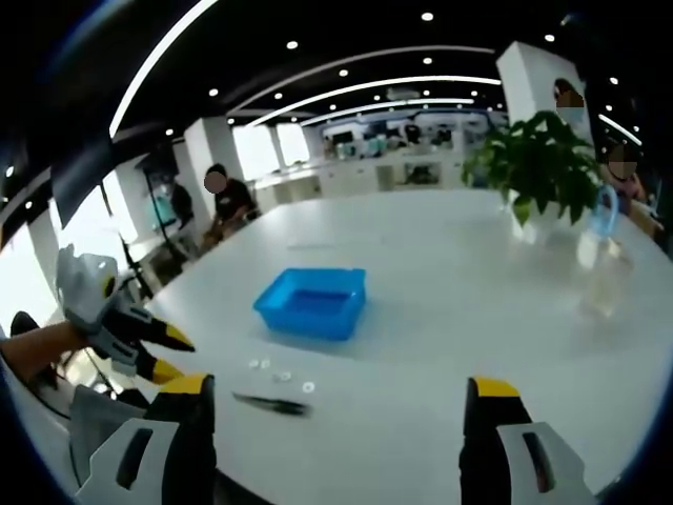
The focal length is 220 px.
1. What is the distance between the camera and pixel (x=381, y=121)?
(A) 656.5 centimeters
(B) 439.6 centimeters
B
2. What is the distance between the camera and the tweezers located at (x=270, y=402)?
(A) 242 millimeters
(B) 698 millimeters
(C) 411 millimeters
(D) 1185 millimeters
A
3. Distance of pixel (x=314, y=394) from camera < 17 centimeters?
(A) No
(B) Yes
A
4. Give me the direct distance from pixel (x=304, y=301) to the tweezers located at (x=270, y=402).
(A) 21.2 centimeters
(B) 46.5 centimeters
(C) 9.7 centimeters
A
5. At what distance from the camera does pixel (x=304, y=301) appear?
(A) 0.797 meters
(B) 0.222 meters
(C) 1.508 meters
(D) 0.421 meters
D
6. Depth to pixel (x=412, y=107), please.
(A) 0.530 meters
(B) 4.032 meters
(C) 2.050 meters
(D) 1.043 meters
B
